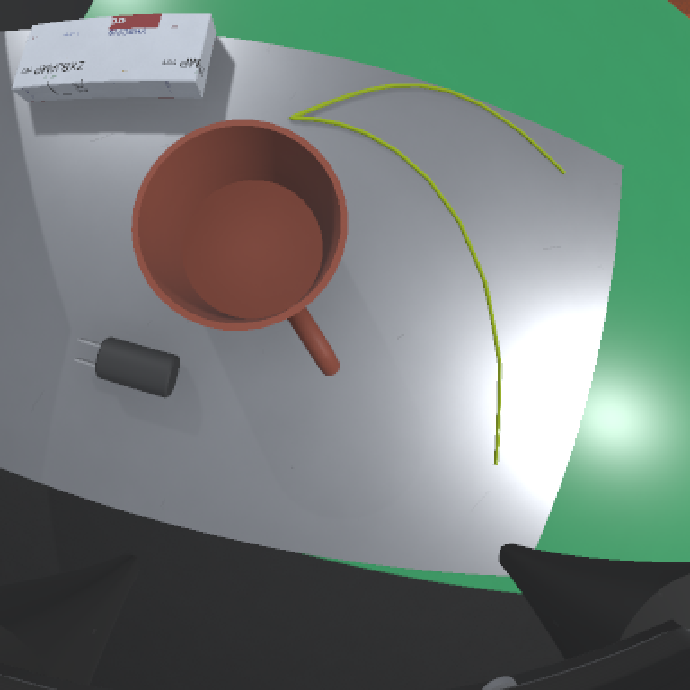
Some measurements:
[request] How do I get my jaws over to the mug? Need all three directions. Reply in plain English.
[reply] Your fingertips get to the mug if you move the hand 3.2 centimeters left, 11.2 centimeters up and 18.2 centimeters forward.
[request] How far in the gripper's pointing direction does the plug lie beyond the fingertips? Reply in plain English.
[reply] Projected onto the approach axis, the distance from the fingertips to the plug comes to 16.4 centimeters.
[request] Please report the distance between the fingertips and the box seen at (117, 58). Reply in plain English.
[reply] Right now, the box is 29.8 centimeters from the gripper tips.
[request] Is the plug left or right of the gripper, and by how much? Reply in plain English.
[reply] The lateral move that lines the hand up with the plug is 9.3 centimeters left.
